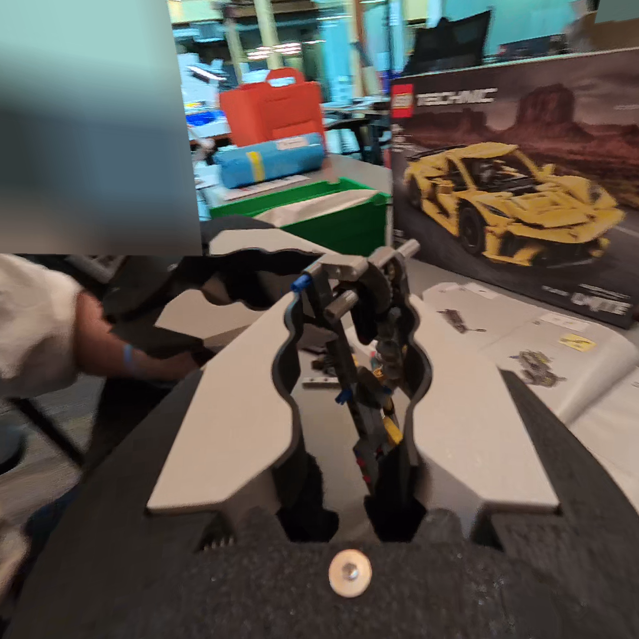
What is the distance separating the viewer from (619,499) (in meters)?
0.056

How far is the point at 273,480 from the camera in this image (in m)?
0.068

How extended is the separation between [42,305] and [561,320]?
54.8 cm

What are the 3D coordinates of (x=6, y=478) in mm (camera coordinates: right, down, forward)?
(-1070, 559, 1326)

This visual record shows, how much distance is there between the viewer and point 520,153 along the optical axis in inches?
15.36

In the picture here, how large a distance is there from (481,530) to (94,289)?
0.246m

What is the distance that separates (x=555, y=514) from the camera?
0.055 metres

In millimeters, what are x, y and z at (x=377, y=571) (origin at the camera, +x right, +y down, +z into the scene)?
(9, 36, 48)

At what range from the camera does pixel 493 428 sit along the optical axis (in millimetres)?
72

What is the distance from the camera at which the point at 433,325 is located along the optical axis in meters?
0.107

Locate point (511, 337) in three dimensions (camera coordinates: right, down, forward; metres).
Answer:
(0.225, 0.022, 0.382)

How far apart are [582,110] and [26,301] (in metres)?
0.573

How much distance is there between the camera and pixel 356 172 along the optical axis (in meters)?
1.181

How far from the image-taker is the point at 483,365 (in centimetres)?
8.9

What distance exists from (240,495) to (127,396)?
1.323 feet

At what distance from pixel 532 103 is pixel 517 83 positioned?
1.12 inches

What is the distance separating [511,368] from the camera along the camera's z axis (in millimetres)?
341

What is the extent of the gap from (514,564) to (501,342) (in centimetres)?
38.2
